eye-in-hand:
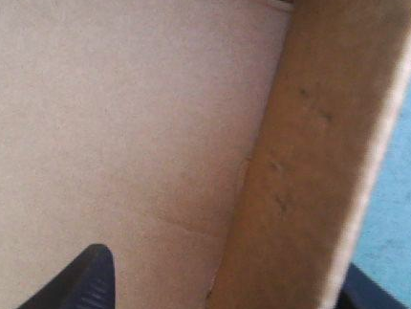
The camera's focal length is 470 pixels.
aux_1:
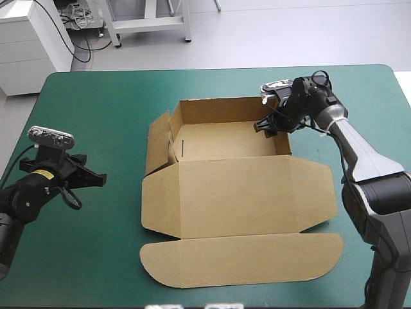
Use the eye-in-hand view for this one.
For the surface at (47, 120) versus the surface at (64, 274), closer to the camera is the surface at (64, 274).
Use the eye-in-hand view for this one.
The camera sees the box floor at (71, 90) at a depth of 18.4cm.
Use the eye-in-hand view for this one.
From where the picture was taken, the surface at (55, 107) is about 18.4cm away.
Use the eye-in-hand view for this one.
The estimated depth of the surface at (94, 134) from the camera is 18.4cm.
